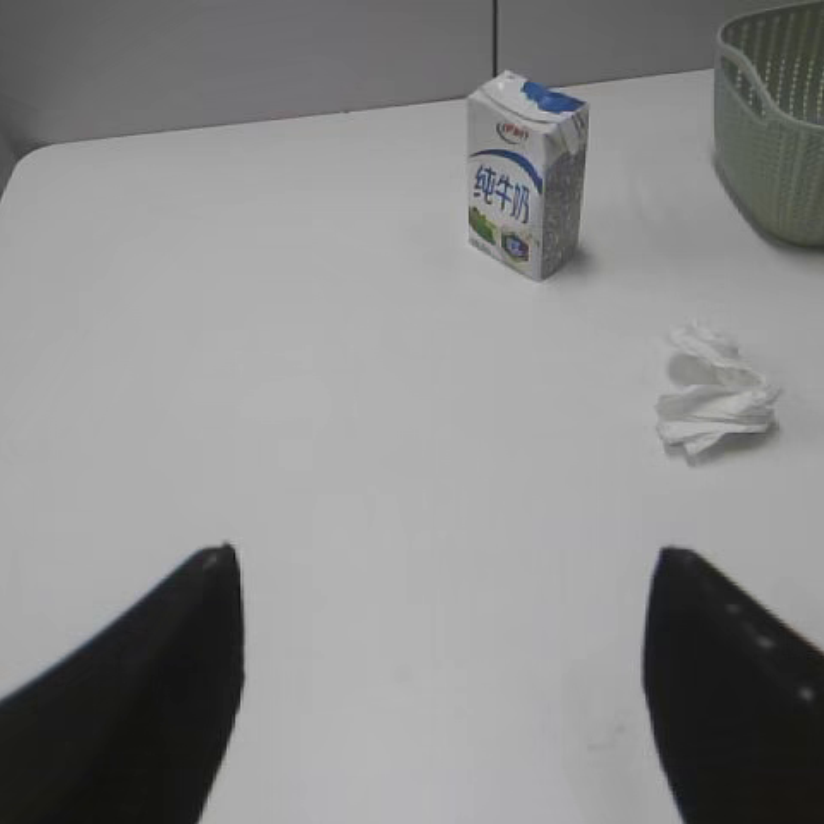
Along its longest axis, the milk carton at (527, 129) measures 11.0 cm.
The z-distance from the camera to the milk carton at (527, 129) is 44.9 cm.
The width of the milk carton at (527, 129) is 6.8 cm.
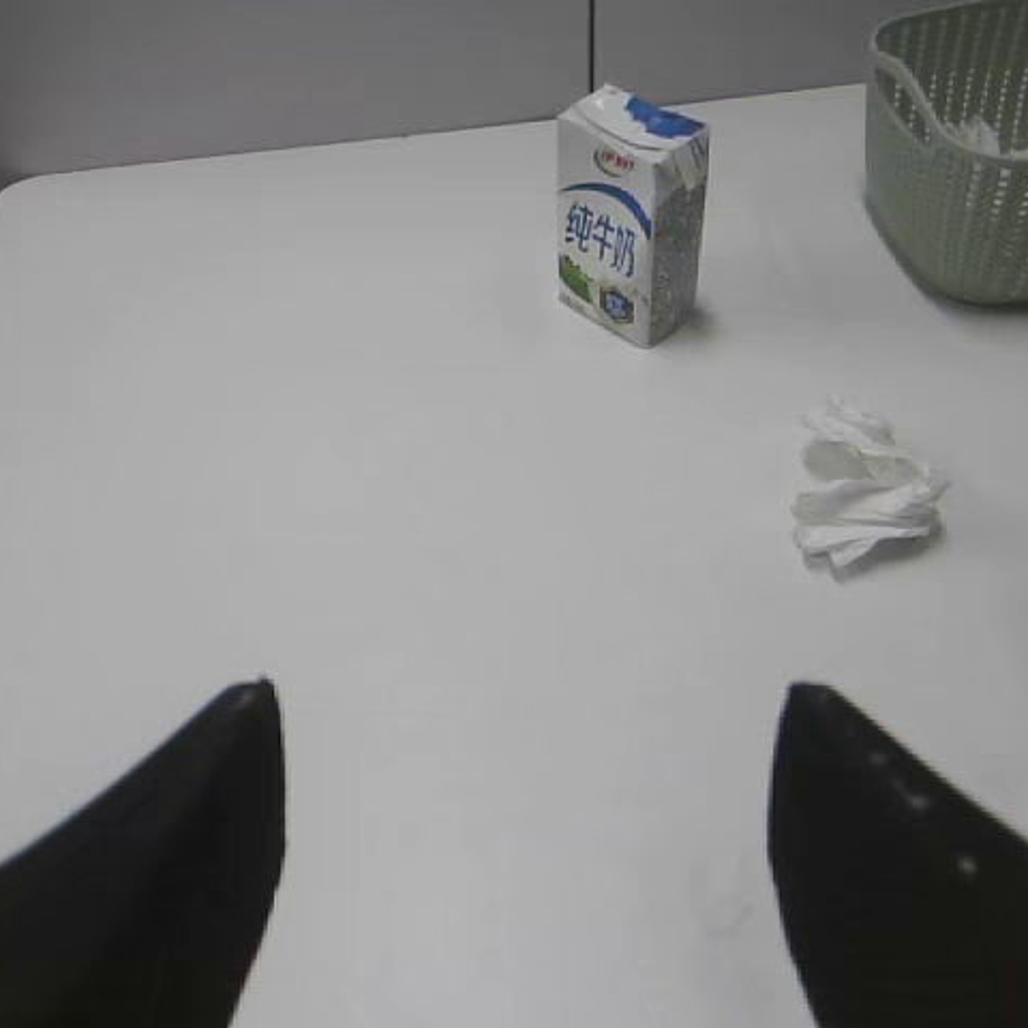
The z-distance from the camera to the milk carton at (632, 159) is 44.8 cm.
